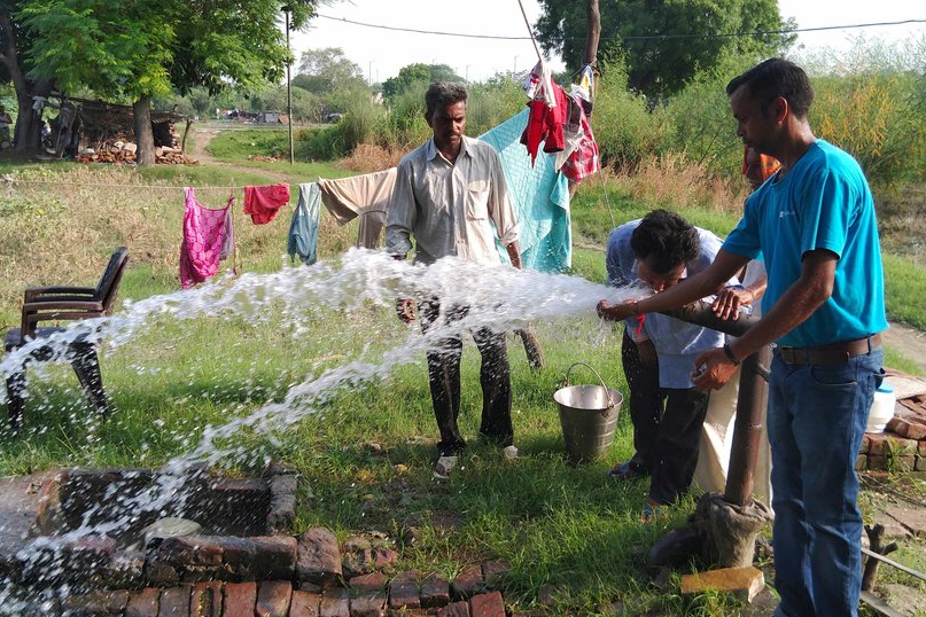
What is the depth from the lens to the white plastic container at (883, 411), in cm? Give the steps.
Opposite edges: (888, 382), (875, 434)
Real size across the line of sight ≈ 27.8 cm
Size in the image = √((888 − 875)² + (434 − 382)²) = 54 px
Focal length ≈ 840 px
Distance = focal length × real size ÷ size in the image = 840 × 27.8 ÷ 54 = 432.4 cm
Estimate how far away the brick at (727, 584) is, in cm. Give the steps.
Opposite edges: (679, 589), (765, 583)
Real size across the line of sight ≈ 31.4 cm
Size in the image = √((765 − 679)² + (589 − 583)²) = 86 px
Distance = focal length × real size ÷ size in the image = 840 × 31.4 ÷ 86 = 306.7 cm
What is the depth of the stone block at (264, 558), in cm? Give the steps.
Opposite edges: (225, 558), (296, 556)
Real size across the line of sight ≈ 29.5 cm
Size in the image = √((296 − 225)² + (558 − 556)²) = 71 px
Distance = focal length × real size ÷ size in the image = 840 × 29.5 ÷ 71 = 349.0 cm
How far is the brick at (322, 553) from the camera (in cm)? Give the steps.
Opposite edges: (319, 527), (319, 585)
Real size across the line of sight ≈ 24.1 cm
Size in the image = 585 − 527 = 58 px
Distance = focal length × real size ÷ size in the image = 840 × 24.1 ÷ 58 = 349.0 cm
